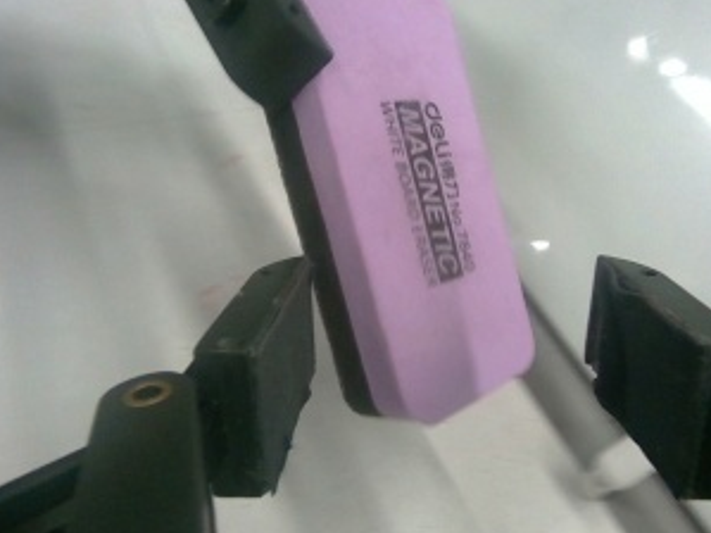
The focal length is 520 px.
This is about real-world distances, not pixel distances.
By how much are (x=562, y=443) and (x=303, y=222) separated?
138 millimetres

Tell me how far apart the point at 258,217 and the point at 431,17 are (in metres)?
0.136

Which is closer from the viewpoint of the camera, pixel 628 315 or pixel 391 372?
pixel 628 315

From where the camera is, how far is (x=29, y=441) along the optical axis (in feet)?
0.569

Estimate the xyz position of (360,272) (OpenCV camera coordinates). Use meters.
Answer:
(0.001, 0.001, 0.121)

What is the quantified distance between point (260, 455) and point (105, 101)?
0.883ft

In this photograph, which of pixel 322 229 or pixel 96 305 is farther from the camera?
pixel 96 305

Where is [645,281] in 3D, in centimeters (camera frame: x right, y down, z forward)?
(4.9, 0.3, 8.2)

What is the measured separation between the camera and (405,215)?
125 mm

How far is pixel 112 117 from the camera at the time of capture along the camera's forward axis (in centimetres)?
27.6

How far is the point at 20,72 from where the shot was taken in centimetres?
28.6

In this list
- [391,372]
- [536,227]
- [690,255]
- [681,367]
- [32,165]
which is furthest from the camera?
[32,165]

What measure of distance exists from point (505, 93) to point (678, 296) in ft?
0.554

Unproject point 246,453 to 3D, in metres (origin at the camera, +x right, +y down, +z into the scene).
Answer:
(-0.014, 0.024, 0.067)

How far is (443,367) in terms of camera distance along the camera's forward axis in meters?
0.126

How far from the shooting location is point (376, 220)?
0.400 ft

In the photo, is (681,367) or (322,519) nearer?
(681,367)

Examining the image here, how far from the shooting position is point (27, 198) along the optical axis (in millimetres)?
235

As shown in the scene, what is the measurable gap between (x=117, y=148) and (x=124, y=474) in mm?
242

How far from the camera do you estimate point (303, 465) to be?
0.178 meters

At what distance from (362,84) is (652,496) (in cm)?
17.9

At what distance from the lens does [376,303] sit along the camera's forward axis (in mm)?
120

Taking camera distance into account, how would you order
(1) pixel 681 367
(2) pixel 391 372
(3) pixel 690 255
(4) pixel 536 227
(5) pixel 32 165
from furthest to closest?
1. (5) pixel 32 165
2. (4) pixel 536 227
3. (3) pixel 690 255
4. (2) pixel 391 372
5. (1) pixel 681 367
